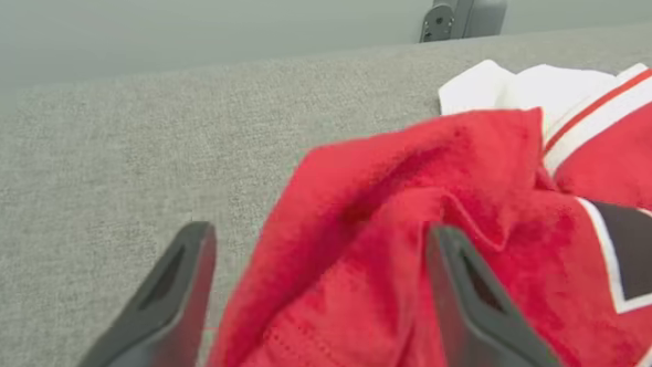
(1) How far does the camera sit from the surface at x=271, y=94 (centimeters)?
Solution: 28.6
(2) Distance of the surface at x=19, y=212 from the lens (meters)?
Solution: 0.212
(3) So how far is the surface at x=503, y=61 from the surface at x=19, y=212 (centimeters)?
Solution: 26.4
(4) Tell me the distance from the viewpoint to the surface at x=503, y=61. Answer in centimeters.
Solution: 32.0
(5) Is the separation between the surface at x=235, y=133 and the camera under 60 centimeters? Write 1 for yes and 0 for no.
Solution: 1
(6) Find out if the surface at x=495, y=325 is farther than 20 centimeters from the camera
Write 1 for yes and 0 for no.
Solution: 0
